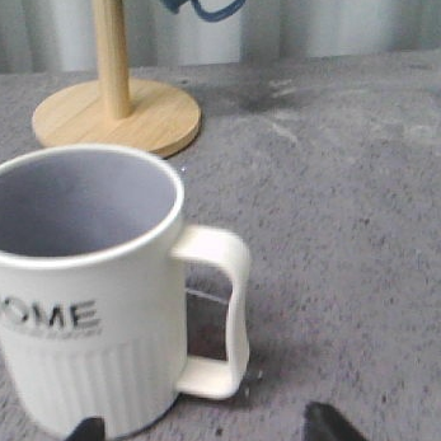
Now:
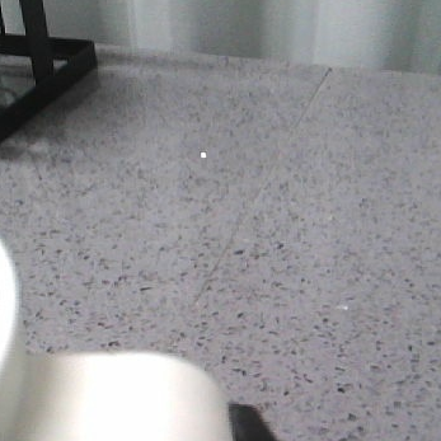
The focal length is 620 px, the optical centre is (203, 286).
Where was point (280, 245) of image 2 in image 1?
out of view
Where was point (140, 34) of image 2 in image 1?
out of view
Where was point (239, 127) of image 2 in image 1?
out of view
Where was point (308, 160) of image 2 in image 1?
out of view
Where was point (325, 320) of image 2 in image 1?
out of view
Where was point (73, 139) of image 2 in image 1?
out of view
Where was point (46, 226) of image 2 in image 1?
out of view
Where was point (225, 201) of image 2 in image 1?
out of view
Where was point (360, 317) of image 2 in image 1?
out of view
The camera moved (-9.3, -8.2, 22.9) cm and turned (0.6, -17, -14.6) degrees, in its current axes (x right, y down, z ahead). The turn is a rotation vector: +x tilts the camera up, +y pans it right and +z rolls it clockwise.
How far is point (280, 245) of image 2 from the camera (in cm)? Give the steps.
In image 1: out of view, so can't triangulate
Estimated depth ≈ 25.3 cm
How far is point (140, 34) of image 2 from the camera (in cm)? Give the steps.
In image 1: out of view, so can't triangulate
Estimated depth ≈ 44.7 cm
